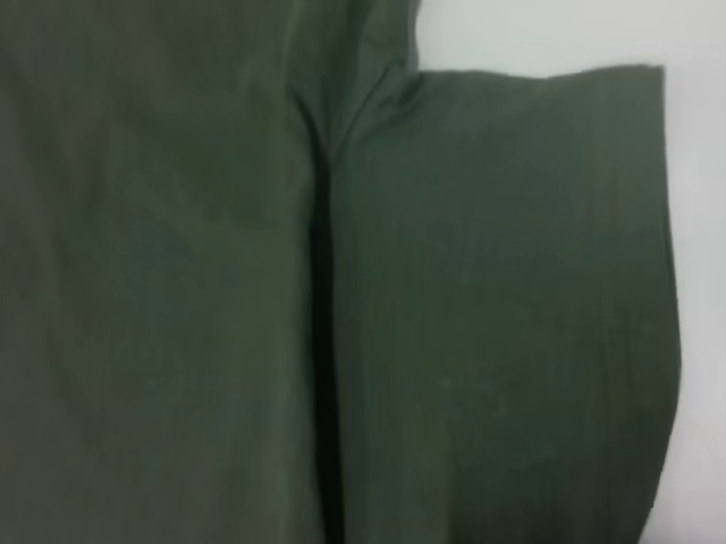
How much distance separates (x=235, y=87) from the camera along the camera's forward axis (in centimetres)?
27.3

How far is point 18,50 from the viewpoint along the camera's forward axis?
0.33 metres

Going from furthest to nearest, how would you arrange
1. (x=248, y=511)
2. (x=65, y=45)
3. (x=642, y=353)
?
1. (x=65, y=45)
2. (x=248, y=511)
3. (x=642, y=353)

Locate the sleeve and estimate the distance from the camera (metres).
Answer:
[511, 285], 0.220 metres

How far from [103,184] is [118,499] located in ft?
0.42

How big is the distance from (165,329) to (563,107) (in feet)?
0.55

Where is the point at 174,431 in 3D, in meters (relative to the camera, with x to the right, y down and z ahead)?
(-0.074, 0.060, 0.262)

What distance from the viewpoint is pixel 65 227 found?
293 millimetres

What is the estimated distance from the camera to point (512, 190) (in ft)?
0.74

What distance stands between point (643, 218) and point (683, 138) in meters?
0.03

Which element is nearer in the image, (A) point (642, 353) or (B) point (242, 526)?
(A) point (642, 353)

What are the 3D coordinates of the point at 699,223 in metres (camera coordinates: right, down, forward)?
(0.097, -0.015, 0.204)

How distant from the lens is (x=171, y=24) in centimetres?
29.4

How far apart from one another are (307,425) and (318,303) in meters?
0.04

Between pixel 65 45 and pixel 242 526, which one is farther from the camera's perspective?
pixel 65 45

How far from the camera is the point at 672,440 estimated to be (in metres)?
0.20

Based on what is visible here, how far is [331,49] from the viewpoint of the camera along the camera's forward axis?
250 millimetres

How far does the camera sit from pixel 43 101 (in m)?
0.32
